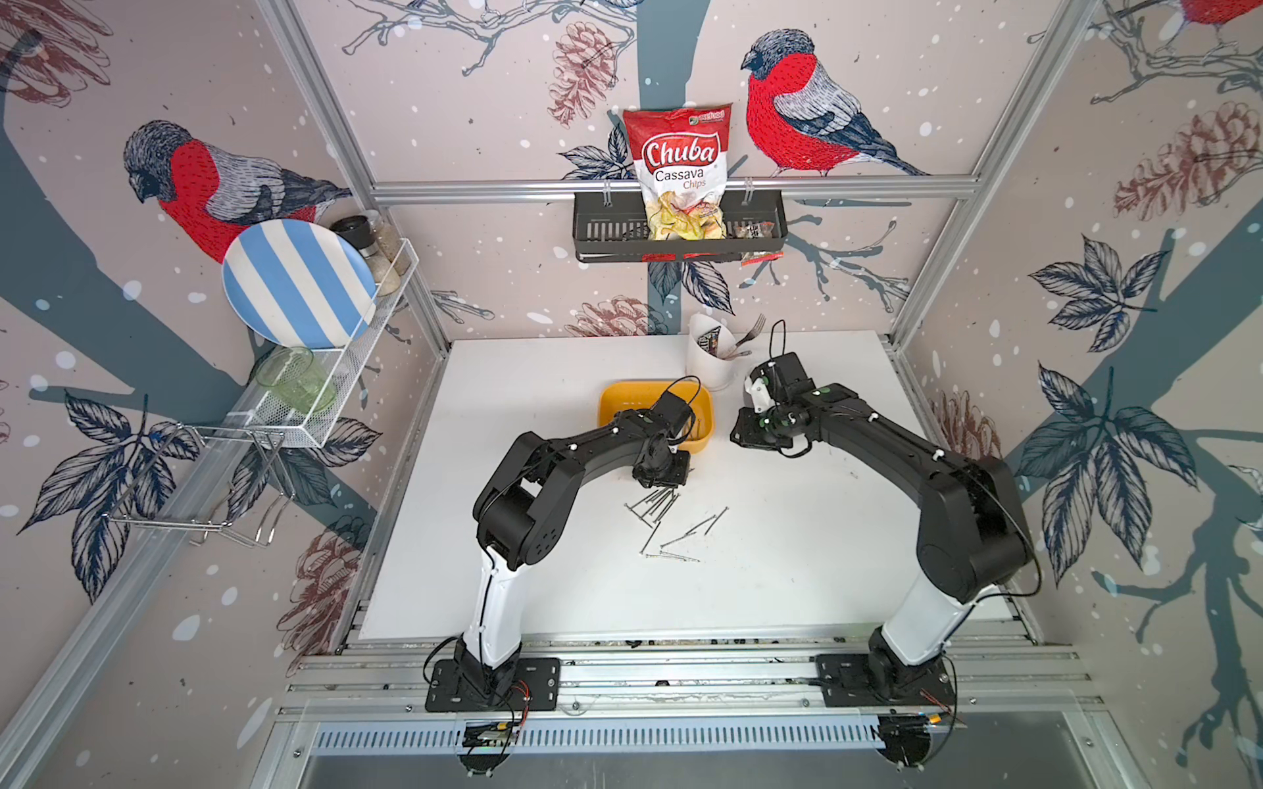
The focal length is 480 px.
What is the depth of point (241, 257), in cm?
68.3
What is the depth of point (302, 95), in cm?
79.2
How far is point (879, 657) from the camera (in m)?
0.663
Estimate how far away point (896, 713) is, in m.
0.727
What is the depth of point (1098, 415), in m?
0.728
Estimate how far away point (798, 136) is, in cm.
91.5
